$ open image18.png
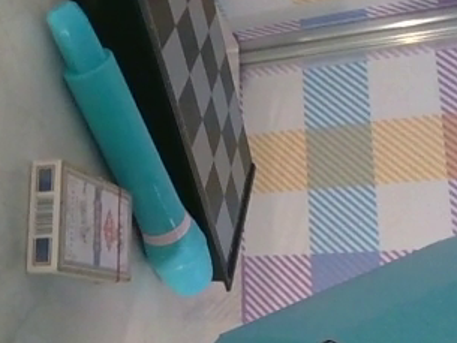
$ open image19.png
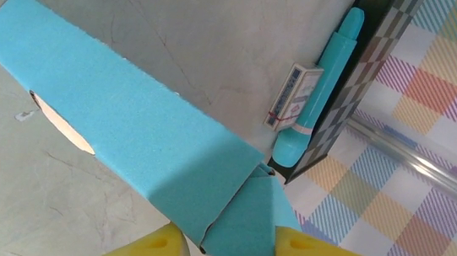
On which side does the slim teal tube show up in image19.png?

right

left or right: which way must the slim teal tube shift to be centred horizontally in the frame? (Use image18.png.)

right

